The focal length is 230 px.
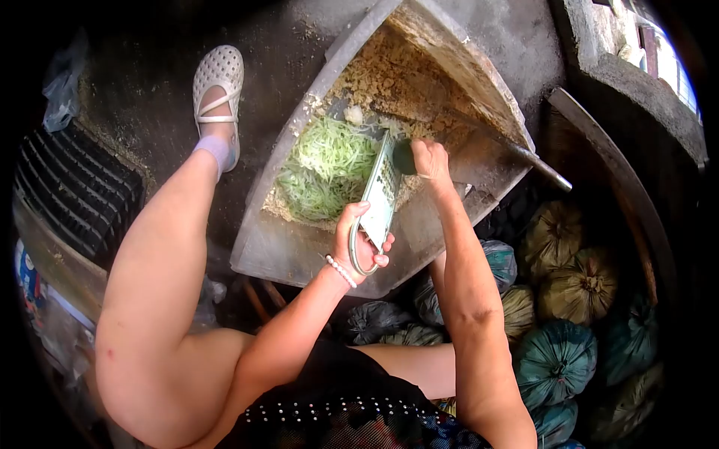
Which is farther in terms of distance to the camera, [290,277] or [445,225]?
[290,277]

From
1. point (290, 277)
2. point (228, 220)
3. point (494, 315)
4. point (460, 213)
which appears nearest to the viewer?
point (494, 315)

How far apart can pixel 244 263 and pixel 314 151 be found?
9.38 inches

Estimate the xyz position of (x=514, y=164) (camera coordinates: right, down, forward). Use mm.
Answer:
(280, -100, 352)

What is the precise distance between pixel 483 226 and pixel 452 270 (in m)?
0.530

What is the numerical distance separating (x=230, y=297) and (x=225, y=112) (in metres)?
0.704

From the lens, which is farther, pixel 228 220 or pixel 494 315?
pixel 228 220

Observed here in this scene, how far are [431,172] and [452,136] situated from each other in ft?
0.661

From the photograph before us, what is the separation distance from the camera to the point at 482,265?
28.7 cm

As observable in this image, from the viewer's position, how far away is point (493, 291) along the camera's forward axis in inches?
10.54

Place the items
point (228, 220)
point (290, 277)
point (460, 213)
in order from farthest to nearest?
point (228, 220) → point (290, 277) → point (460, 213)

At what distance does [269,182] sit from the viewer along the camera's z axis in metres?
0.257

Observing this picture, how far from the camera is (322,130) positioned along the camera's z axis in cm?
37.2

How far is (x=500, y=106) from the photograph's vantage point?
0.262 metres

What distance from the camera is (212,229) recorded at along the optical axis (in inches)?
20.22

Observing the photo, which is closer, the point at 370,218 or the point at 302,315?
the point at 302,315

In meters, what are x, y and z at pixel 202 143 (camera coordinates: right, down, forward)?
(-0.235, -0.109, 0.261)

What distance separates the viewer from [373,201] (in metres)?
0.349

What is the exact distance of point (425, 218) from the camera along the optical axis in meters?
0.493

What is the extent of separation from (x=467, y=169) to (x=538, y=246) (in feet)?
1.850

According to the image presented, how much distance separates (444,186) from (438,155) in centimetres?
5.2

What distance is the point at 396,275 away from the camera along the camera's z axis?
51.6 centimetres

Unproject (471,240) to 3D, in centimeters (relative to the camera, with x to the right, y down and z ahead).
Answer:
(15.4, 3.2, 30.3)
